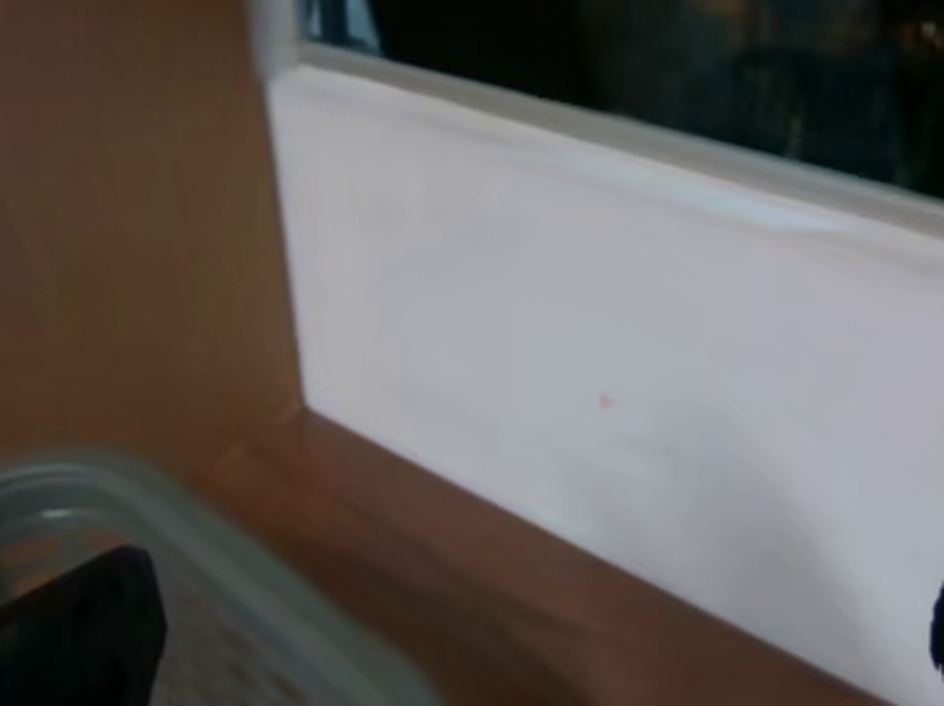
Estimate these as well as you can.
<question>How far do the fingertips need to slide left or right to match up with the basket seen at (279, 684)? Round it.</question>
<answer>Left by 11 centimeters</answer>
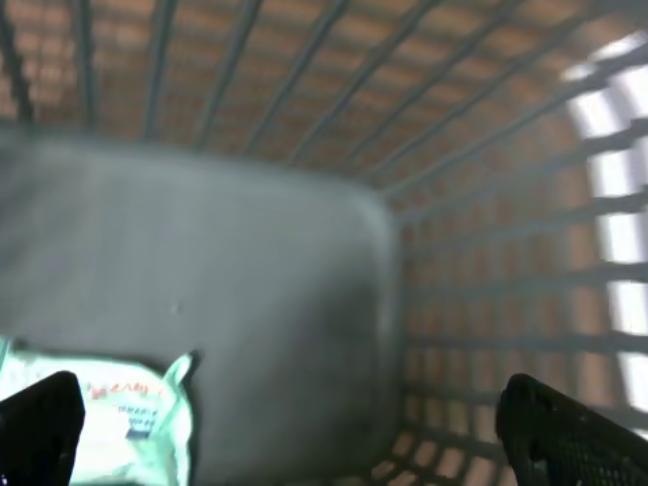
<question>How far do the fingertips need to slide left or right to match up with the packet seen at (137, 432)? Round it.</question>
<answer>Left by 9 centimeters</answer>
